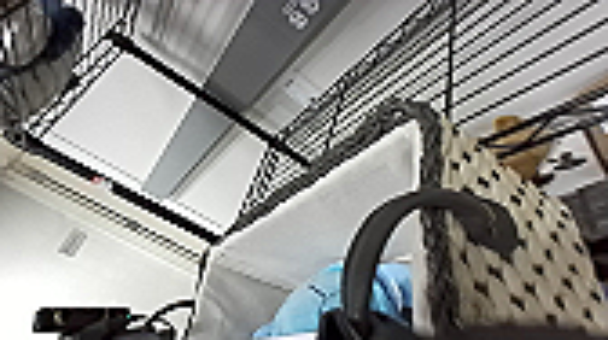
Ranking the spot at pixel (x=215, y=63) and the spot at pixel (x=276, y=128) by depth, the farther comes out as the spot at pixel (x=276, y=128).
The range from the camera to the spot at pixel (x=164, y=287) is 275.4 cm.
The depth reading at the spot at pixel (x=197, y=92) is 80.5 cm.
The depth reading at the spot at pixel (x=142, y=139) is 118.4 cm.
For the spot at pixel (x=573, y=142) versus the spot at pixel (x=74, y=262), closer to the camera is the spot at pixel (x=573, y=142).
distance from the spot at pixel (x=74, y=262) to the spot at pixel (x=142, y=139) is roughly 181.7 cm
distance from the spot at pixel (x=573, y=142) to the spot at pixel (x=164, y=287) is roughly 293.5 cm
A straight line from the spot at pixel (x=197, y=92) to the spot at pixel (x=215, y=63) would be 8.6 cm long.
